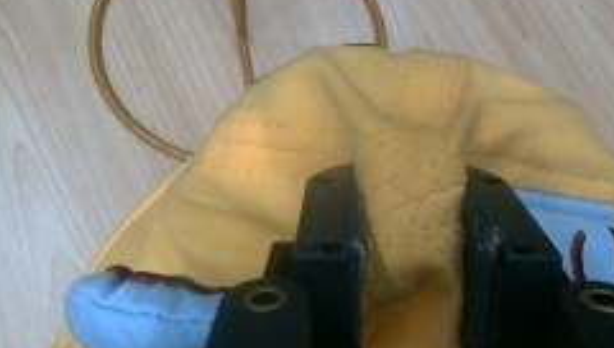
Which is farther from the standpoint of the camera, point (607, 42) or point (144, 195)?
point (607, 42)

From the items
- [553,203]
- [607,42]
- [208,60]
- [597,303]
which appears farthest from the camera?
[607,42]

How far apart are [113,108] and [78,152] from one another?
0.03 metres

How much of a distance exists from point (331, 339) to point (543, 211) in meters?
0.06

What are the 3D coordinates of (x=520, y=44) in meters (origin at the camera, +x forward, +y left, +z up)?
(0.326, -0.128, 0.077)

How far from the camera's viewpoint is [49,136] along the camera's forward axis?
28.4 centimetres

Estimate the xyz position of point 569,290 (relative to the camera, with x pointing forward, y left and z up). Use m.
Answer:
(0.070, -0.035, -0.015)

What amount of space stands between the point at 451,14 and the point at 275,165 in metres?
0.25

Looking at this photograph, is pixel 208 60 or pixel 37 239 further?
pixel 208 60

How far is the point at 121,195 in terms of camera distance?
0.910 ft

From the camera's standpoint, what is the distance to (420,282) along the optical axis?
0.310 ft

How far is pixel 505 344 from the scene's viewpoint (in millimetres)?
76

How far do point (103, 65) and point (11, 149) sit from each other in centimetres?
6.1

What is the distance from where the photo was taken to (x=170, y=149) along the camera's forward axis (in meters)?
0.28

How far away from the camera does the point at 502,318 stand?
0.247 feet

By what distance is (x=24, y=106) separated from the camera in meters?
0.29

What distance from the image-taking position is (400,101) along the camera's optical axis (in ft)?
0.42

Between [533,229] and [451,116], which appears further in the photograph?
[451,116]

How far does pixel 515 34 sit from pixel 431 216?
0.880 ft

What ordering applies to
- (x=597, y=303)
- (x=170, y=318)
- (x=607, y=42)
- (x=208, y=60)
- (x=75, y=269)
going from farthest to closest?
(x=607, y=42) > (x=208, y=60) > (x=75, y=269) > (x=170, y=318) > (x=597, y=303)

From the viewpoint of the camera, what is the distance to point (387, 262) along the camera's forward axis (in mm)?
94

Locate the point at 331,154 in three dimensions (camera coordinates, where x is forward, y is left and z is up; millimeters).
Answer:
(119, -5, 4)

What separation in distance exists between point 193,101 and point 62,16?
8.5 cm
